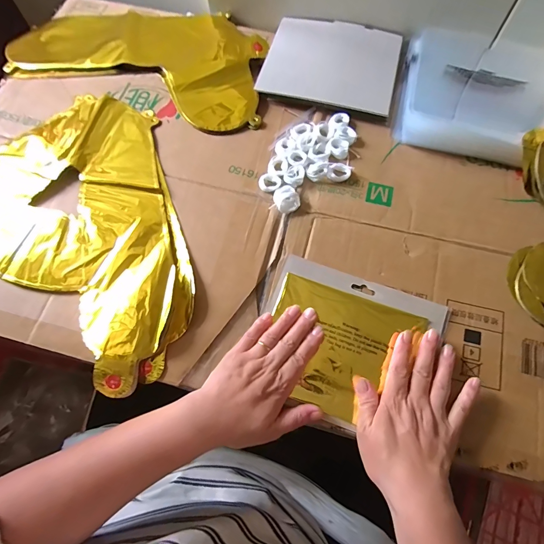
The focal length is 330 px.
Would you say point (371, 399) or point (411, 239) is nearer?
point (371, 399)

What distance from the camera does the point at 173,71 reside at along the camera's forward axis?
544mm

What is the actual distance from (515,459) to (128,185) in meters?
0.545

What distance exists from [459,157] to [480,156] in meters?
0.027

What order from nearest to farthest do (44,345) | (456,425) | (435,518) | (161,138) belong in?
1. (435,518)
2. (456,425)
3. (44,345)
4. (161,138)

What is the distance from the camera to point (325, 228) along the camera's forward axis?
0.419 metres

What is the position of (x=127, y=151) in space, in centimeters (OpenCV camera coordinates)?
(-19.6, -16.2, 47.1)

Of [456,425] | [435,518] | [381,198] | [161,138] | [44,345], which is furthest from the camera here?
[161,138]

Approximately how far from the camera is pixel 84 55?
56.3cm

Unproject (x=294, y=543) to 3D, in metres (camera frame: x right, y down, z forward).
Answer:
(0.026, 0.309, 0.353)

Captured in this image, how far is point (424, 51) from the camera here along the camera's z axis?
0.520 m

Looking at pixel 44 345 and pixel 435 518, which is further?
pixel 44 345

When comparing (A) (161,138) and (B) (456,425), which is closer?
(B) (456,425)

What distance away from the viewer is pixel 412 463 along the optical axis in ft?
0.921

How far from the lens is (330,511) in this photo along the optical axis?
0.437 metres

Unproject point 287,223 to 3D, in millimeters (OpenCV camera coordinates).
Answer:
(20, -60, 425)

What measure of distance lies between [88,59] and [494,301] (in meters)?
0.682

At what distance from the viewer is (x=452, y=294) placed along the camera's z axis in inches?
15.03

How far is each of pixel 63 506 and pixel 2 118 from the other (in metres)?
0.531

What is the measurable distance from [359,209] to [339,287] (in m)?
0.112

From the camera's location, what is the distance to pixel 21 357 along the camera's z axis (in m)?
0.784

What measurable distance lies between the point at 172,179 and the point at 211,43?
0.279 m

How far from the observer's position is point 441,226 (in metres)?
0.415
